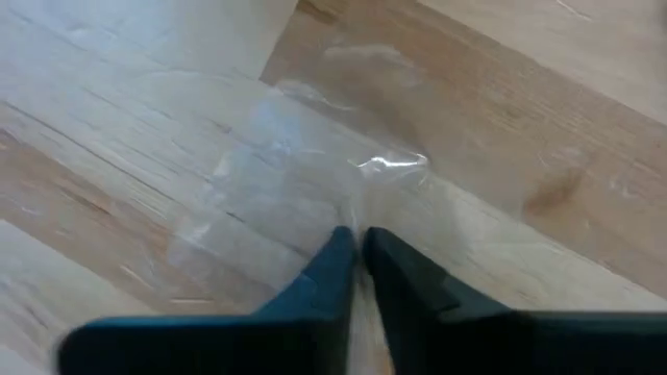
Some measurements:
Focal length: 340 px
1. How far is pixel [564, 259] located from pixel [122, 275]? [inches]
4.9 in
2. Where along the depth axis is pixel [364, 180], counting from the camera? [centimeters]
9.0 cm
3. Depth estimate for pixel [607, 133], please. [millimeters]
88 mm
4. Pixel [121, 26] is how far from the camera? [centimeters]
9.1 cm
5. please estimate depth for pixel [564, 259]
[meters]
0.092 m
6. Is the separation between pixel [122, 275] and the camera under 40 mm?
Nope
